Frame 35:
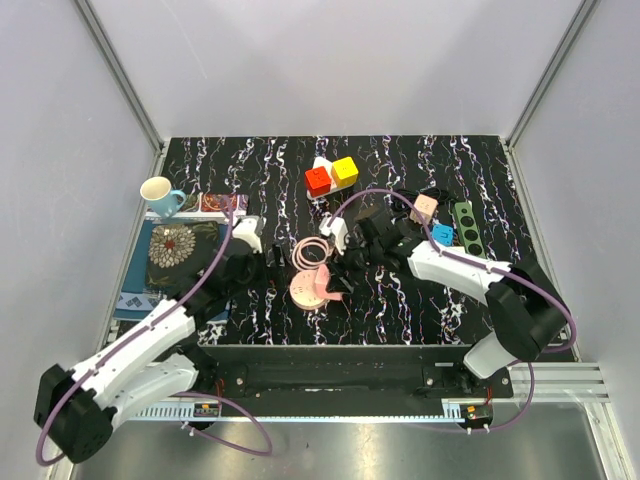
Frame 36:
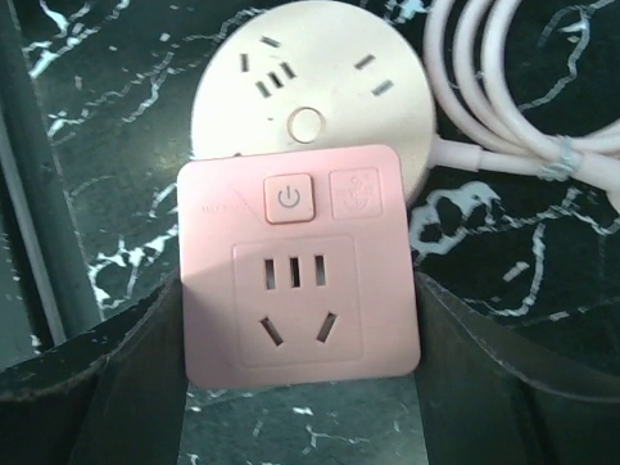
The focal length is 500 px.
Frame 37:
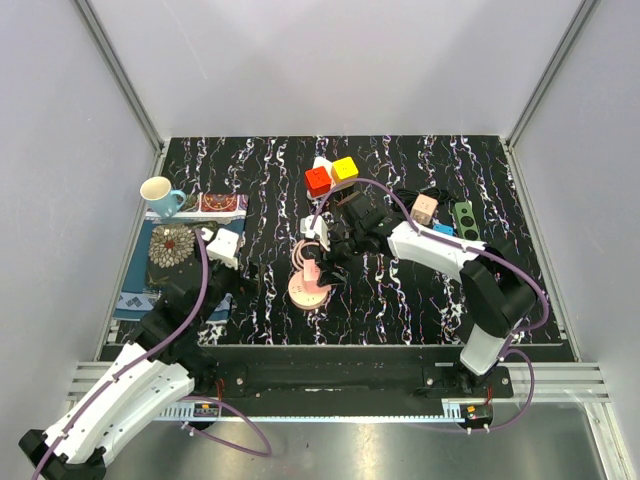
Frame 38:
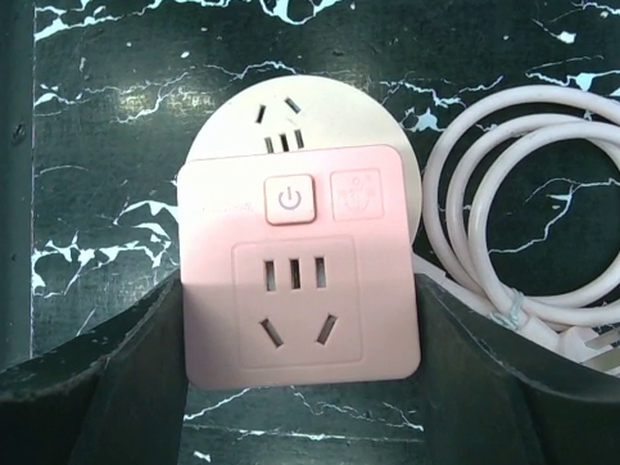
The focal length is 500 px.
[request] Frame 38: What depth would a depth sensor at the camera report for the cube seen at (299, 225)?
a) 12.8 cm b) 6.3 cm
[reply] a) 12.8 cm
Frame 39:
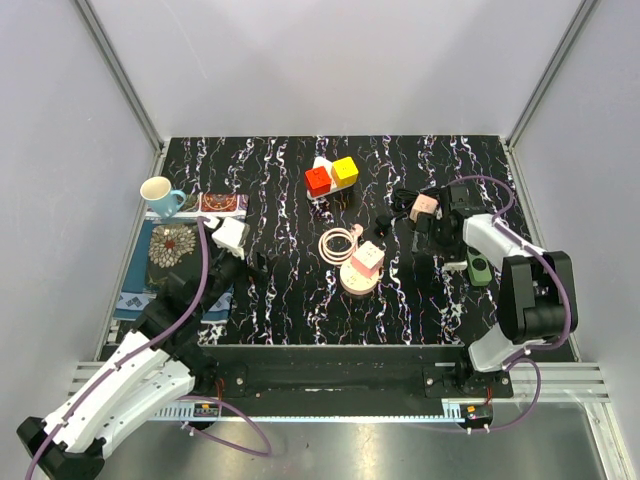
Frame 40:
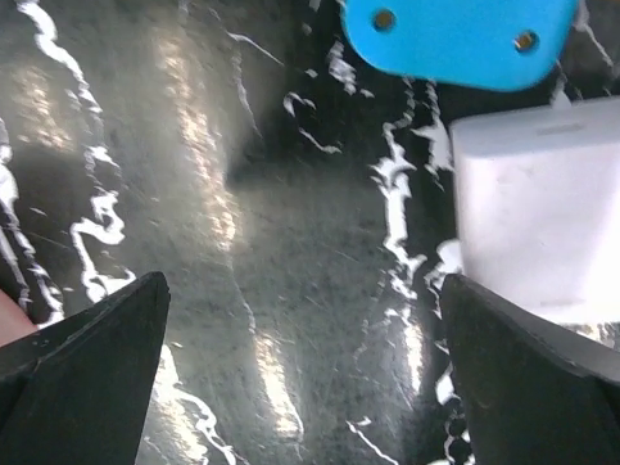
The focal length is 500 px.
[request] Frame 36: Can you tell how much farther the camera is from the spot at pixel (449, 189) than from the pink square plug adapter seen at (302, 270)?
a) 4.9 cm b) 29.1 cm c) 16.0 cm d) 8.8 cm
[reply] d) 8.8 cm
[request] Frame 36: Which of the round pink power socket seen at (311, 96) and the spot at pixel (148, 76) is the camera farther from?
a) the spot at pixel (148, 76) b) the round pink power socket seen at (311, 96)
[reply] a) the spot at pixel (148, 76)
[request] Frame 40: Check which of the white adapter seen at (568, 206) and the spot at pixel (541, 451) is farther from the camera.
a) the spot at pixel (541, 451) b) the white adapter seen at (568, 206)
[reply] b) the white adapter seen at (568, 206)
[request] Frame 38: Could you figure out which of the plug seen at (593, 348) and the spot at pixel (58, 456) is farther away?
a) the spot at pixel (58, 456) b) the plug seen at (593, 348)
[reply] b) the plug seen at (593, 348)
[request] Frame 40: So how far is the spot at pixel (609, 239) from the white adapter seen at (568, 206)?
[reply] 1.5 cm
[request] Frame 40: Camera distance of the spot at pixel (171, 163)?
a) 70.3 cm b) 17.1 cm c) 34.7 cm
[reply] b) 17.1 cm
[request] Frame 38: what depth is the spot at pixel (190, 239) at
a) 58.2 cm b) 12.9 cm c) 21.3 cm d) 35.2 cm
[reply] b) 12.9 cm
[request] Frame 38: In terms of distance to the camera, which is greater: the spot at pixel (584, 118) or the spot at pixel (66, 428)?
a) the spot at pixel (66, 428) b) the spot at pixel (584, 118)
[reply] b) the spot at pixel (584, 118)
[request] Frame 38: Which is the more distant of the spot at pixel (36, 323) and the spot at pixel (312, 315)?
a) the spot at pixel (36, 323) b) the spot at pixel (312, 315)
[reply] a) the spot at pixel (36, 323)
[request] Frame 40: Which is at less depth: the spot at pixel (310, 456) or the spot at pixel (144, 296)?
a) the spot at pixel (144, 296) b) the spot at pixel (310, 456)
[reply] a) the spot at pixel (144, 296)
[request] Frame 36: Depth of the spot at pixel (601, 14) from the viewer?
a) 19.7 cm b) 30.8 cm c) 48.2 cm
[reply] a) 19.7 cm
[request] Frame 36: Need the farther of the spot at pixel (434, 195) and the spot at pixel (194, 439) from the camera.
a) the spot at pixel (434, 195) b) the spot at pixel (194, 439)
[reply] b) the spot at pixel (194, 439)
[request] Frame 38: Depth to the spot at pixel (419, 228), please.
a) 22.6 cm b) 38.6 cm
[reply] a) 22.6 cm
